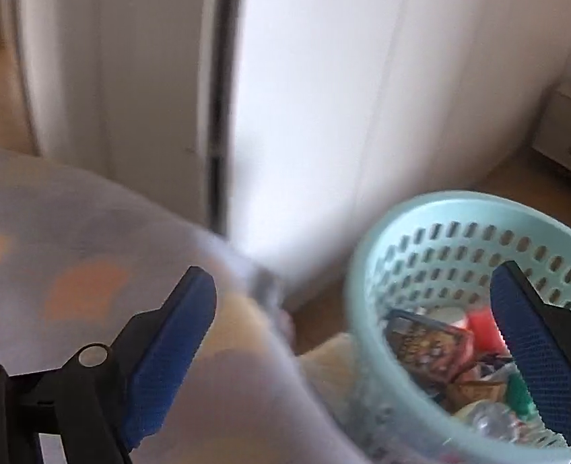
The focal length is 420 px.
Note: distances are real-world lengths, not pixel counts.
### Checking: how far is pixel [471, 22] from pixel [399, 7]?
31.5cm.

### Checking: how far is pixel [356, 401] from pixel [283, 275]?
52.8cm.

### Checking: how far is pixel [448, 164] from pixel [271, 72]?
87.3cm.

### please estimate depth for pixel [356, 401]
34.9cm.

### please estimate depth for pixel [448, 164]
119.4cm.

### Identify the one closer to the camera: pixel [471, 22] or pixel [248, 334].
Pixel [248, 334].

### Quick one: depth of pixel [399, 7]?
58.7cm.

